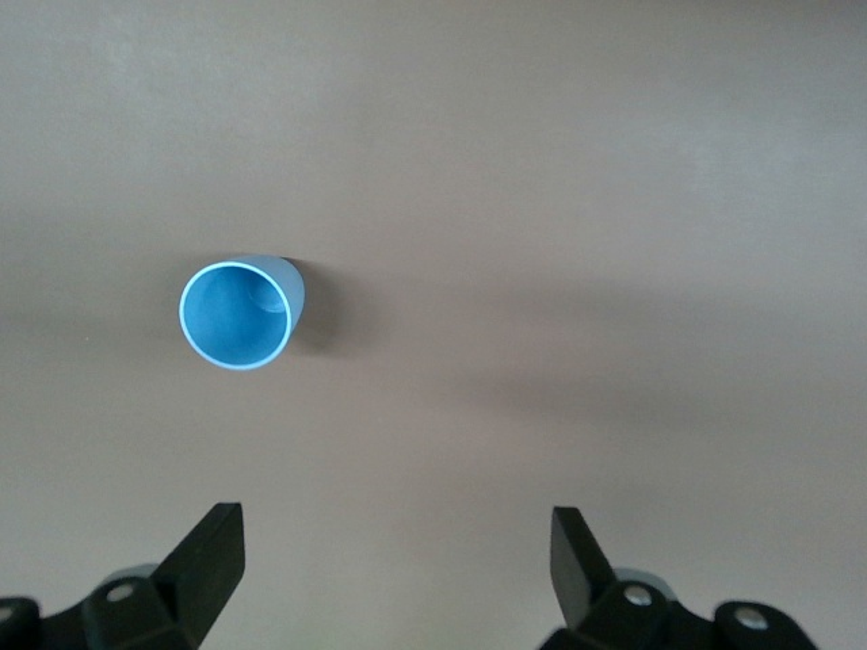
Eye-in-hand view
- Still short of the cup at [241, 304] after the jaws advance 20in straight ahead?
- no
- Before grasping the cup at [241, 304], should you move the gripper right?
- no
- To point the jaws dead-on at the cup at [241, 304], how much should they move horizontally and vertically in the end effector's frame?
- left: 6.1in / up: 1.8in
